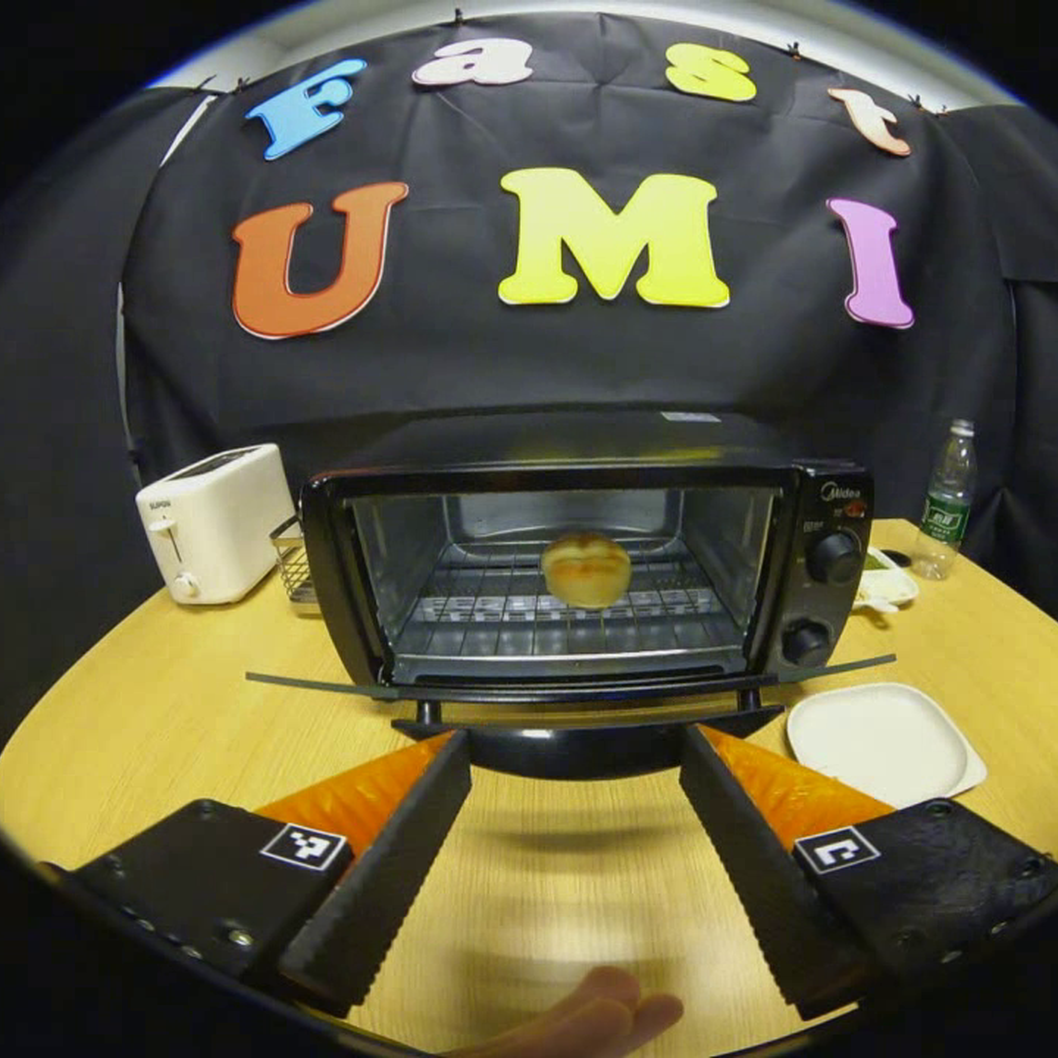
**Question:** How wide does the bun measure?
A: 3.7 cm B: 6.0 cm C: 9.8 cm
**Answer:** B: 6.0 cm

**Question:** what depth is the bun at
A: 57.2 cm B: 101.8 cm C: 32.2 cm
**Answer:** C: 32.2 cm

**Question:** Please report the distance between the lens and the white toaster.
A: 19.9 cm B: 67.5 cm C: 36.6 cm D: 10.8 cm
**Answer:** C: 36.6 cm

